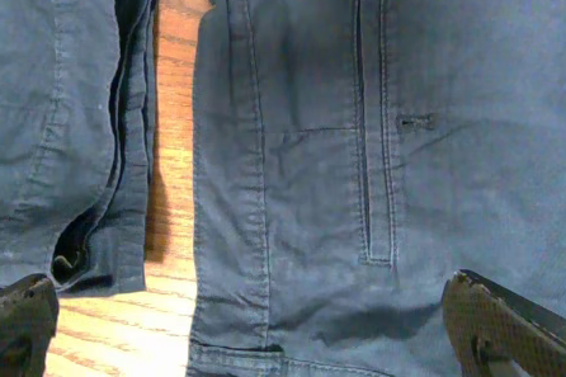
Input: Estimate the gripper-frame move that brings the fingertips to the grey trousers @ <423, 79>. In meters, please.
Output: Roughly 0.097 meters right, 0.006 meters up and 0.155 meters forward.
